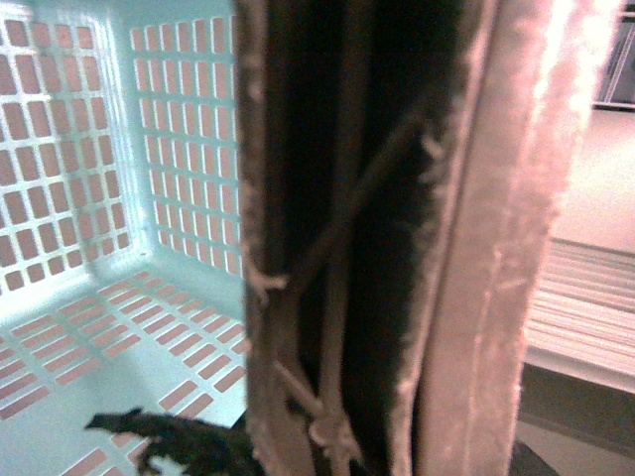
Query: In this photo, does the spot at (62,31) lie less than 160 mm from the point the shot was taken from? Answer yes or no.
Result: No.
Query: Find out if the spot at (79,202) is farther than 100 mm from the camera
Answer yes or no.
Result: Yes.
Query: How far is the spot at (28,400) from where the picture was taken in millimetres? Tell me briefly.
Result: Relative to the camera, the spot at (28,400) sits at a depth of 221 mm.
Query: Work out how far the spot at (183,65) is from the camera's viewpoint. Answer in millimetres. Tell me briefly.
Result: The camera is separated from the spot at (183,65) by 261 mm.
Query: So how far away from us is the spot at (159,337) in this picture in millimetres? Tell me briefly.
Result: Measured from the camera, the spot at (159,337) is 274 mm away.
Query: Any idea how far the spot at (24,97) is from the spot at (159,337) in millimetres? Tell me briefly.
Result: The distance separating the spot at (24,97) and the spot at (159,337) is roughly 174 mm.
